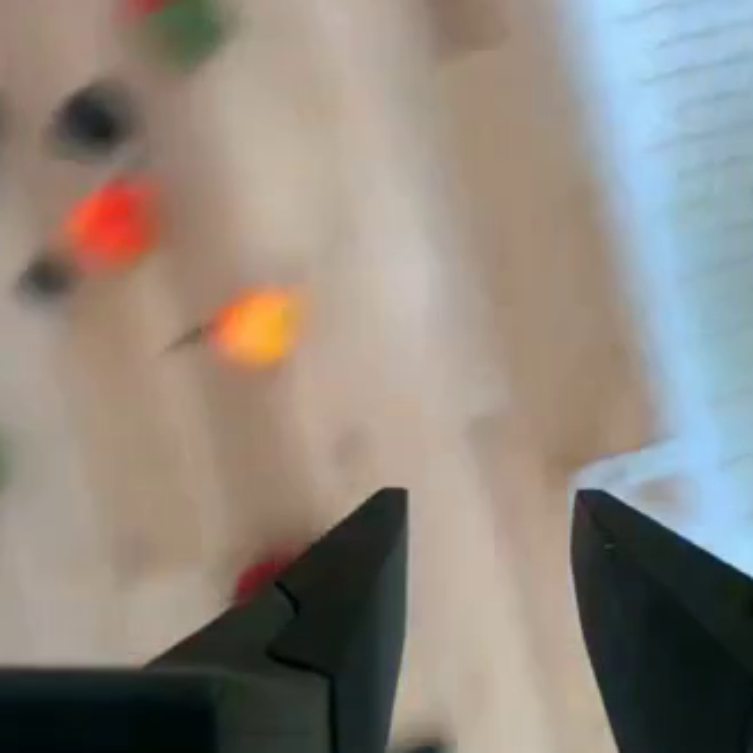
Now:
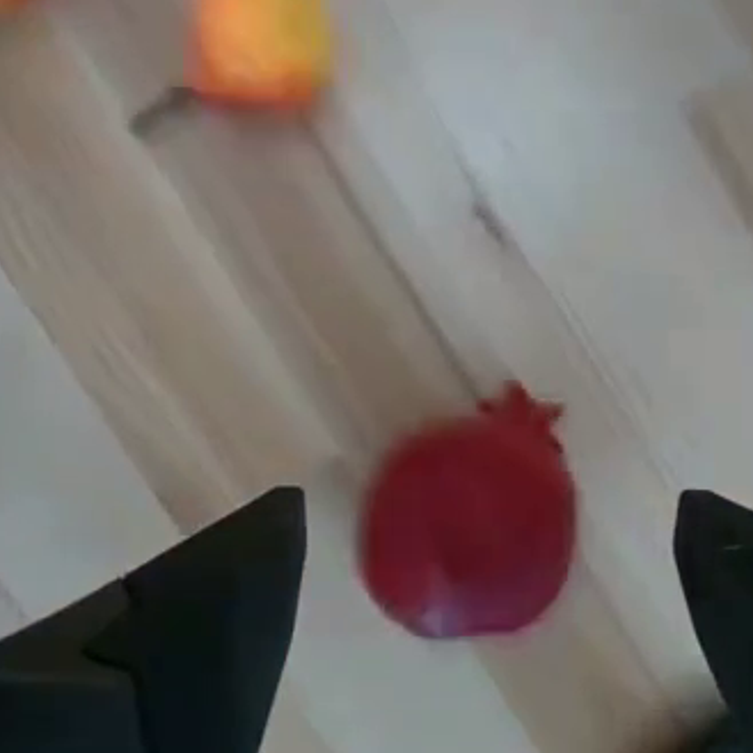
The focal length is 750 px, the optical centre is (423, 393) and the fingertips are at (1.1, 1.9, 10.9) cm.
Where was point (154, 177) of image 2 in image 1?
[169, 379]
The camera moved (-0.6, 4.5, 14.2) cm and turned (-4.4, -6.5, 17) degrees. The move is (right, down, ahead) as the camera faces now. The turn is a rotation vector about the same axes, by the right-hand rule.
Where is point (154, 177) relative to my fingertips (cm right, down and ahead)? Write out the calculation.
Same point in image 1: (169, 379)
Lens distortion: small
Without the rotation = (169, 379) rotated by (4.4, 6.5, -17) degrees = (258, 384)
Shift in y = 384 - 177 = 207 px
Pixels from centre = 384 - 393 = -9 px
Depth = (focal length * move down - pixels from centre * move ahead) / shift = (750 * 4.5 - (-9) * 14.2) / 207 = (3375 - (-127.8)) / 207 = 3502.8 / 207 = 16.9 cm
Right of the camera = (x - centre x) * depth / focal length = (154 - 423) * 16.9 / 750 = -6.1 cm
Down from the camera = (y - centre y) * depth / focal length = (177 - 393) * 16.9 / 750 = -4.9 cm
From the fingertips = (right, down, depth) - fingertips = (-6.1, -4.9, 16.9) - (1.1, 1.9, 10.9) = (-7.2, -6.8, 6.0) cm
Between the fingers? no
